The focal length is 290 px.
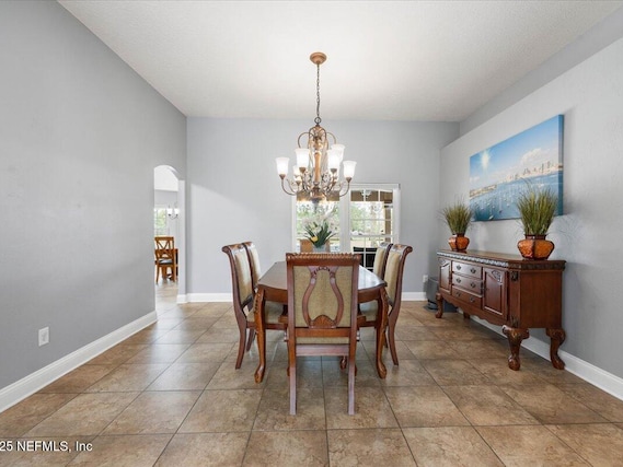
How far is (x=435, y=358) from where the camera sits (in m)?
2.55

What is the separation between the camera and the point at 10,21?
1964 millimetres

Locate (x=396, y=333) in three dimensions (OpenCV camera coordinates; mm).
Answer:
(955, 1105, 3204)

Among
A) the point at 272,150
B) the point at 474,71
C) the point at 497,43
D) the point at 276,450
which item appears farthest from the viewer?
the point at 272,150

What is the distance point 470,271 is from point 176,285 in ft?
18.2

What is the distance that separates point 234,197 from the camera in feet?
15.4

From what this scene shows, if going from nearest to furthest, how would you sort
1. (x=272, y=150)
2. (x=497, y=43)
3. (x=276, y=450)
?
1. (x=276, y=450)
2. (x=497, y=43)
3. (x=272, y=150)

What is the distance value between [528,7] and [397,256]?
215 cm

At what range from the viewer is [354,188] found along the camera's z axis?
15.5 ft

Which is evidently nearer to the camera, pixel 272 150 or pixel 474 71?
pixel 474 71

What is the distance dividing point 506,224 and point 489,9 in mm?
2014

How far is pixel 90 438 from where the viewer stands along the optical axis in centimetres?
165

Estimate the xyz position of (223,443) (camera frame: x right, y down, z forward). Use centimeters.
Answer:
(-46, 112, 157)

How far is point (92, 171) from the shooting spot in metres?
2.70

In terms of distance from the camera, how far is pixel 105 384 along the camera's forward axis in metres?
2.21

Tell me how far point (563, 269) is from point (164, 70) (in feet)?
14.2

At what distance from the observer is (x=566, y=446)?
1.49 metres

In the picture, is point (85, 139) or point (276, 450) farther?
point (85, 139)

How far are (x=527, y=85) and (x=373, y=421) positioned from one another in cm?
367

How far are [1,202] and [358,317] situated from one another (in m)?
2.43

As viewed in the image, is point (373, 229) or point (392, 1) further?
point (373, 229)

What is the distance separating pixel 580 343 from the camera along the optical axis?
2225mm

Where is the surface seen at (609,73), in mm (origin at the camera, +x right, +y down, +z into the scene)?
(2152, -1154, 2025)
